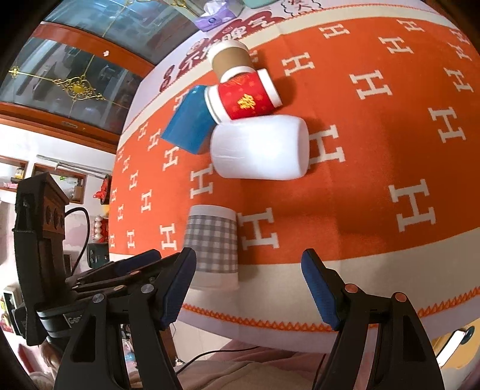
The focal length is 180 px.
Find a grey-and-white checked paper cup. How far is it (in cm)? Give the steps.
Pixel: (210, 232)
Endpoints: (210, 204), (211, 289)
Size in the image = sqrt((211 - 210)**2 + (289 - 204)**2) = 85 px
True size ~ 9.2 cm
Depth = focal length * true size / size in the image = 180 * 9.2 / 85 = 19.5 cm
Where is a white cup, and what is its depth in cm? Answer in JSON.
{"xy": [269, 146], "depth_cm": 15.8}
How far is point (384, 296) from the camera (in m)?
0.13
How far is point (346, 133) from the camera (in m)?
0.17
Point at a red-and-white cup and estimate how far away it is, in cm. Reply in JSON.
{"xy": [249, 95], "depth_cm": 18.4}
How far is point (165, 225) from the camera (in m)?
0.31
